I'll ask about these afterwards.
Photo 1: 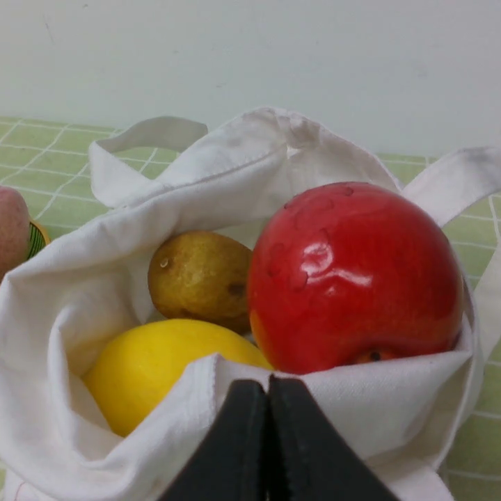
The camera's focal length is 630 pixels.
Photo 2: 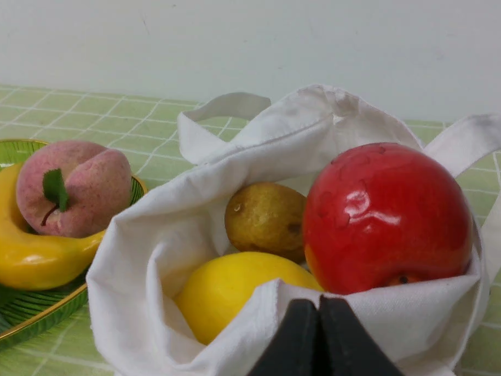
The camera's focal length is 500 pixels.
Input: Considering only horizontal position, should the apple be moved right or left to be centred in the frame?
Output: Left
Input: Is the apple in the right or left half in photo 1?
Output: Right
